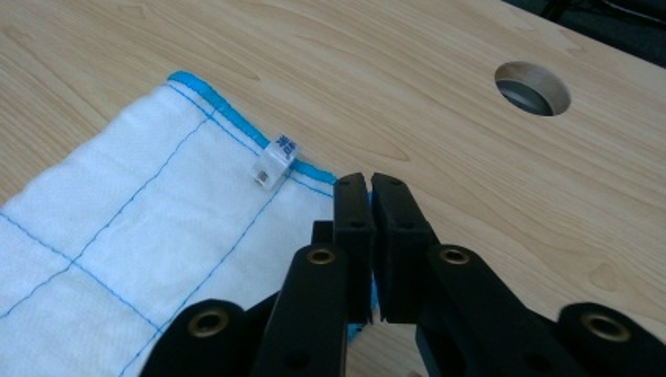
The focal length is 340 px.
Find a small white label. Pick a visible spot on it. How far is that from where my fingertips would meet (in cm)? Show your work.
Where the fingertips would meet: at (359, 208), depth ≈ 11.2 cm
Small white label: at (278, 154), depth ≈ 14.7 cm
Ahead = object depth − fingertip depth = 14.7 − 11.2 = 3.5 cm
Right of the fingertips ≈ -3.2 cm
Down from the fingertips ≈ -2.1 cm
Distance = √(ahead² + right² + down²) = √(3.5² + (-3.2)² + (-2.1)²) = 5.2 cm
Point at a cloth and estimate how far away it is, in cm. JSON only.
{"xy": [146, 231], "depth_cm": 13.9}
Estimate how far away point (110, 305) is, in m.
0.127
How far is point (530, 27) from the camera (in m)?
0.256
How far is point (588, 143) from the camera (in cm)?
20.0
